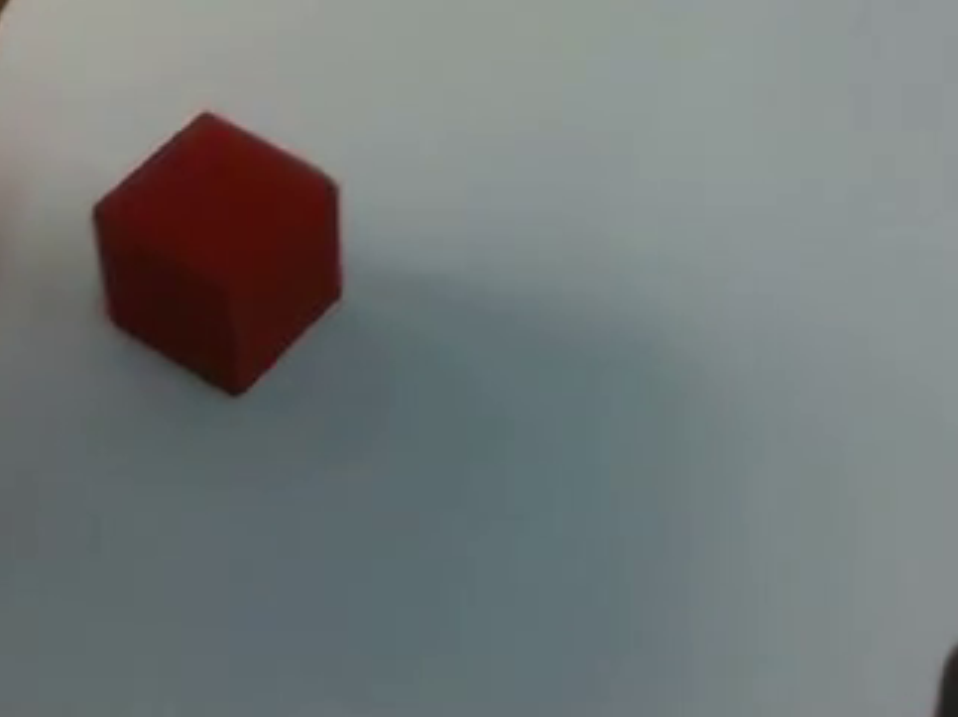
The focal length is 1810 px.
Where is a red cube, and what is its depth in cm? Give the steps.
Pixel: (215, 251)
Endpoints: (134, 338), (302, 161)
Apparent size = √((302 - 134)² + (338 - 161)²) = 244 px
Actual size ≈ 7.2 cm
Depth = focal length × actual size / apparent size = 1810 × 7.2 / 244 = 53.4 cm
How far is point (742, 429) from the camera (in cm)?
50.5
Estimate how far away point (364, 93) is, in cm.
60.0
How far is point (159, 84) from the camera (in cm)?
60.5
